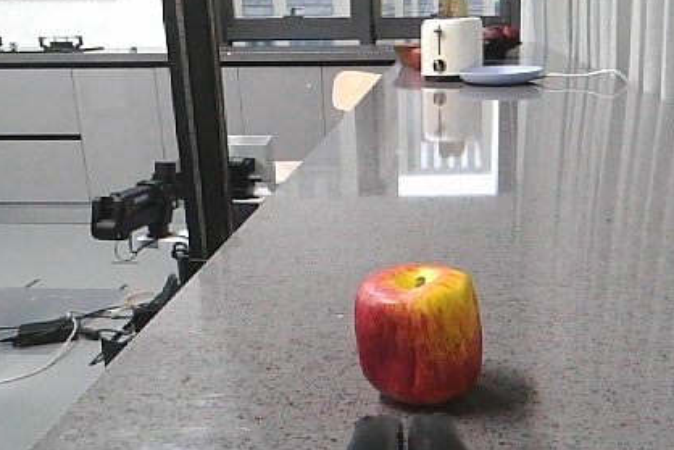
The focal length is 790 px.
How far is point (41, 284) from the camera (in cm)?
325.9
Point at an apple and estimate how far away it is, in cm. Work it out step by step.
Position in the image: (420, 333)
Edges: (418, 265), (418, 405)
Apparent size = 405 - 265 = 140 px
Actual size ≈ 7.4 cm
Distance = focal length × actual size / apparent size = 790 × 7.4 / 140 = 41.8 cm
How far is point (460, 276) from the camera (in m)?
0.402
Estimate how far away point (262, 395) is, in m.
0.423
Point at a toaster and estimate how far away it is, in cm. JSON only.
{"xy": [449, 45], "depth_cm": 216.6}
